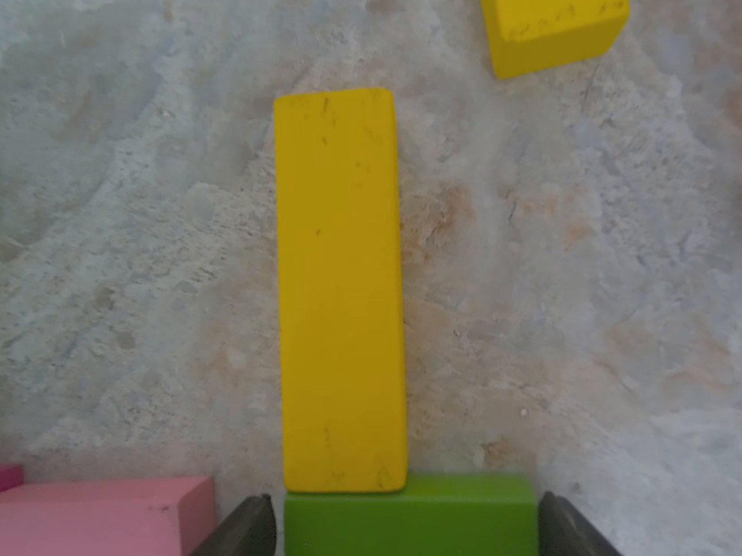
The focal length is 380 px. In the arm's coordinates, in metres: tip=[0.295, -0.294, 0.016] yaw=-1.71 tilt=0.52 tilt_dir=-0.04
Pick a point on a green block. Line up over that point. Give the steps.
Green block: pixel (408, 551)
Going straight down, the gripper lands at: (407, 509)
Offset right in the picture ≈ 0.000 m
Offset up in the picture ≈ -0.003 m
Picture right, in the arm's axes = (cos(yaw), sin(yaw)) = (cos(-1.71), sin(-1.71)) = (-0.139, -0.990)
Picture up, in the arm's axes = (-sin(yaw), cos(yaw)) = (0.990, -0.139)
Move = offset right * picture right + offset up * picture up = 0.000 * (-0.139, -0.990) + (-0.003) * (0.990, -0.139) = (-0.003, 0.000) m
Goal = tip + move = (0.295, -0.294) + (-0.003, 0.000) = (0.292, -0.294) m
Distance to move = sqrt((-0.003)^2 + 0.000^2) = 0.003 m
Lined up before the move (within 0.02 m)? 0.003 < 0.02, so yes
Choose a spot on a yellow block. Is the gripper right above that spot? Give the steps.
Yellow block: pixel (343, 292)
Going straight down, the gripper lands at: (407, 509)
Offset right in the picture ≈ -0.014 m
Offset up in the picture ≈ 0.051 m
Picture right, in the arm's axes = (cos(yaw), sin(yaw)) = (cos(-1.71), sin(-1.71)) = (-0.139, -0.990)
Picture up, in the arm's axes = (-sin(yaw), cos(yaw)) = (0.990, -0.139)
Move = offset right * picture right + offset up * picture up = -0.014 * (-0.139, -0.990) + 0.051 * (0.990, -0.139) = (0.052, 0.007) m
Goal = tip + move = (0.295, -0.294) + (0.052, 0.007) = (0.347, -0.287) m
Distance to move = sqrt(0.052^2 + 0.007^2) = 0.052 m
Lined up (within 0.02 m)? 0.052 >= 0.02, so no
